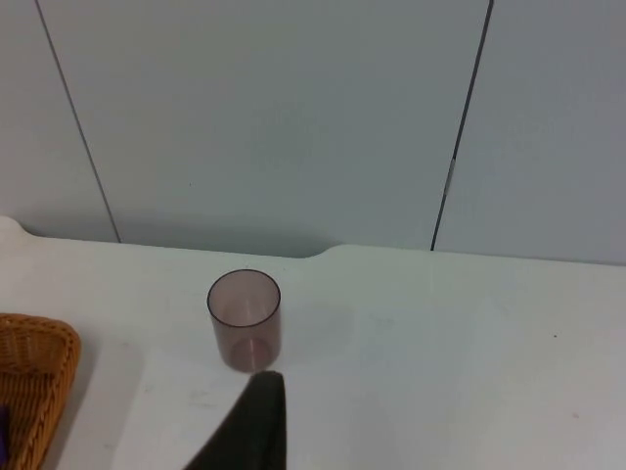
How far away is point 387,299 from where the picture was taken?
69.6 centimetres

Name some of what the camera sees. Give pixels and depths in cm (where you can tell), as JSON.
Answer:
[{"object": "grey partition wall", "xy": [294, 118], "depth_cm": 61.0}, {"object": "translucent pinkish cup", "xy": [244, 318]}]

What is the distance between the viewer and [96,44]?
0.571m

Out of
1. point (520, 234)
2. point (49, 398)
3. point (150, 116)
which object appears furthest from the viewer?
point (520, 234)

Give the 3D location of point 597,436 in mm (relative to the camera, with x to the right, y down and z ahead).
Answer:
(274, 177, 579)

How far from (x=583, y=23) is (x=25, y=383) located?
612mm

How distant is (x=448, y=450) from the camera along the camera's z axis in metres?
0.568

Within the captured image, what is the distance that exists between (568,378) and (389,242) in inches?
9.89

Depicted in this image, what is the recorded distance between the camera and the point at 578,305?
69.1cm

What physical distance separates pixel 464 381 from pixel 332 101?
316mm

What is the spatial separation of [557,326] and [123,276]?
0.504 metres

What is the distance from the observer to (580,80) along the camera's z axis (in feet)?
1.777

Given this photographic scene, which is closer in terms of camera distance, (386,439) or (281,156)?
(386,439)

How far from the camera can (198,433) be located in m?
0.580

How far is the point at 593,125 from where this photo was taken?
0.578m

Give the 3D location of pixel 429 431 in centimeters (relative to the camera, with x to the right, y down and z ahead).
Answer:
(11.4, 17.4, 58.2)

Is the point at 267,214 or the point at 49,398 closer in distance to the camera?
the point at 49,398

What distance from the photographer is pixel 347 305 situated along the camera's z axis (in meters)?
0.690
